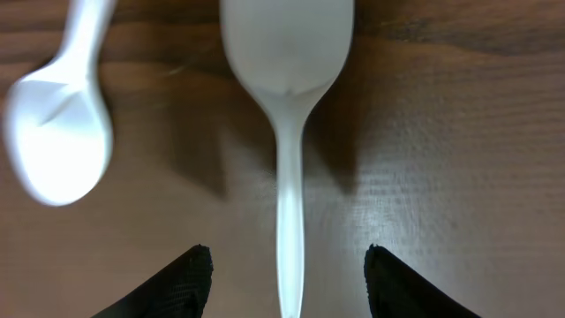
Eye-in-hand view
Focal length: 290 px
[INFO] the white spoon located at (57, 127) approach depth from the gripper tips: 1.0 inches
[INFO] the white spoon located at (57, 127) offset left or right of the jaws: left: 3.2 inches
[INFO] in-hand camera vertical offset from the gripper's centerline to the white spoon located at (57, 127): up: 1.5 inches
